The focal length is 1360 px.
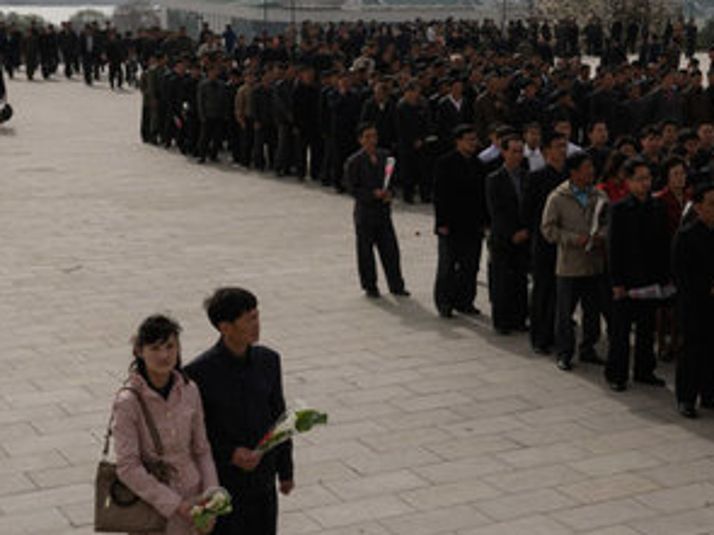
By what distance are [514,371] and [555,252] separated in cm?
115

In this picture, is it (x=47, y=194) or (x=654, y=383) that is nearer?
(x=654, y=383)

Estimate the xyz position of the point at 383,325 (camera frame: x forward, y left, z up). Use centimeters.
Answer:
(1233, -24, -53)

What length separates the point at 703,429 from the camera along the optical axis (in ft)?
30.9

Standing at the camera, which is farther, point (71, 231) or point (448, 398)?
point (71, 231)

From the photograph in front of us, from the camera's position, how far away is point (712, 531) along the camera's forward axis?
7.56 m

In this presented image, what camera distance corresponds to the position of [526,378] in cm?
1068

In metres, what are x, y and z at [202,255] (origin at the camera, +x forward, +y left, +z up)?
(15.39, 1.73, 0.13)

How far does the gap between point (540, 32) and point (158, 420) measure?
39.6 meters

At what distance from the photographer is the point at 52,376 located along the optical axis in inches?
420

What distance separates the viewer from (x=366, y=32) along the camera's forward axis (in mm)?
40312

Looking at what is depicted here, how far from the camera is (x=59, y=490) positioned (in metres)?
8.26

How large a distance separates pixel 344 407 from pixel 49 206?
999 centimetres

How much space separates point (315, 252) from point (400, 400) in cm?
579

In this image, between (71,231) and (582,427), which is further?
(71,231)

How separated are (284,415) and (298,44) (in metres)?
30.0

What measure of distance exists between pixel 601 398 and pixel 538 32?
34.5 meters

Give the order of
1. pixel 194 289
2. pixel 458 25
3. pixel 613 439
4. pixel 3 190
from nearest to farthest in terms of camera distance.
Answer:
1. pixel 613 439
2. pixel 194 289
3. pixel 3 190
4. pixel 458 25

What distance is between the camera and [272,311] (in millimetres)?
12871

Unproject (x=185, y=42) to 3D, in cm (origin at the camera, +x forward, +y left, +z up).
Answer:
(3632, 449, 591)

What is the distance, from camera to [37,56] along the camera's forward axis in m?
41.8

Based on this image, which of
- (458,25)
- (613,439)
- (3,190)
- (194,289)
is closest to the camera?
(613,439)

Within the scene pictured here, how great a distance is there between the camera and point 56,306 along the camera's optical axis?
1306 centimetres
